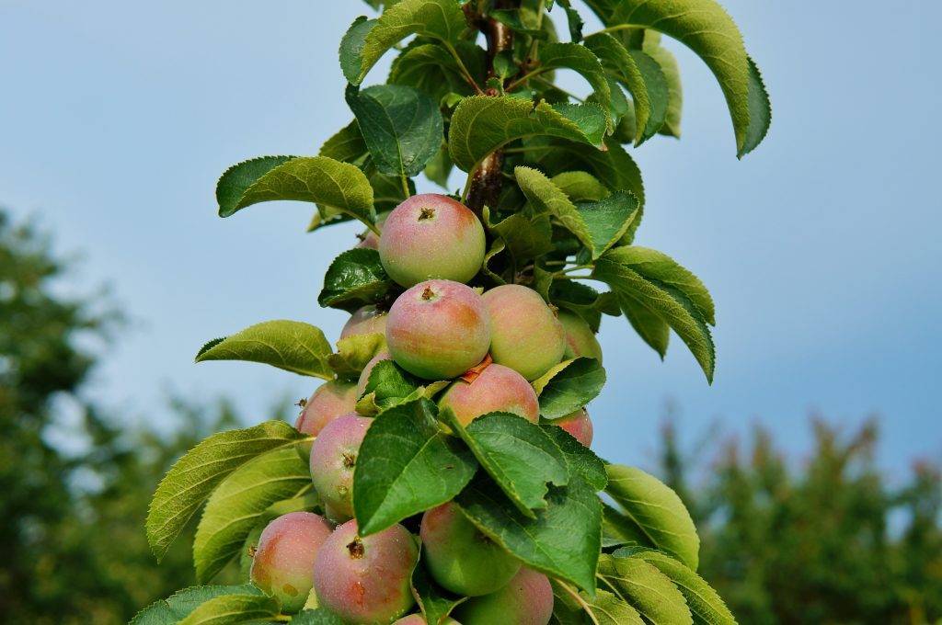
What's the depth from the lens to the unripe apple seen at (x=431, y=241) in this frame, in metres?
0.65 m.
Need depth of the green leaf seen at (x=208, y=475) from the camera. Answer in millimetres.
699 mm.
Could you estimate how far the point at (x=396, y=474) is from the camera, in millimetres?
565 mm.
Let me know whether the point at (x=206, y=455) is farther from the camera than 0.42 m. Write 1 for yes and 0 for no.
1
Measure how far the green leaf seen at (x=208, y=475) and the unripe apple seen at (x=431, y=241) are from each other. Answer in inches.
7 in.
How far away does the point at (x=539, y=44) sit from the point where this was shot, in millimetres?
769 mm.
